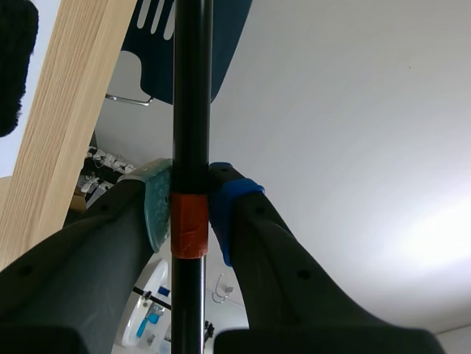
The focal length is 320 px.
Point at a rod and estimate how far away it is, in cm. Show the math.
Pixel: (190, 75)
Endpoints: (173, 164), (207, 165)
Apparent span = √((207 − 173)² + (165 − 164)²) = 34 px
Physical span ≈ 1.2 cm
Depth = focal length × physical span ÷ apparent span = 320 × 1.2 ÷ 34 = 11.3 cm
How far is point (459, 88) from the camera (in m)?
1.057
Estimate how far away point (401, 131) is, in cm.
120.4
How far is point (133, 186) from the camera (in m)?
0.098
